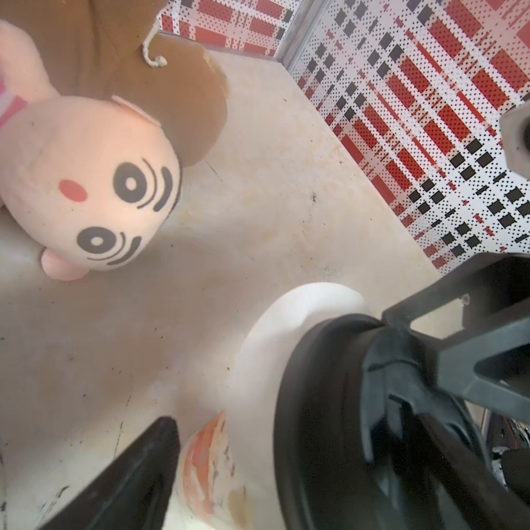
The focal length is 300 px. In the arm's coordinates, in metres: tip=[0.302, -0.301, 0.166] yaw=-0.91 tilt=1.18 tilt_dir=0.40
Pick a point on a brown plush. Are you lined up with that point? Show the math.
Brown plush: pixel (88, 35)
Spot straight below the gripper: (292, 430)
Gap right in the picture ≈ -0.141 m
Gap up in the picture ≈ 0.242 m
Picture right, in the arm's axes = (cos(yaw), sin(yaw)) = (cos(-0.91), sin(-0.91)) = (0.614, -0.790)
Picture up, in the arm's axes = (-sin(yaw), cos(yaw)) = (0.790, 0.614)
Move = gap right × picture right + gap up × picture up = -0.141 × (0.614, -0.790) + 0.242 × (0.790, 0.614) = (0.105, 0.260) m
Target = tip + move = (0.302, -0.301) + (0.105, 0.260) = (0.407, -0.041) m
Distance to move = √(0.105² + 0.260²) = 0.280 m
Lined up (within 0.02 m)? 0.280 ≥ 0.02, so no
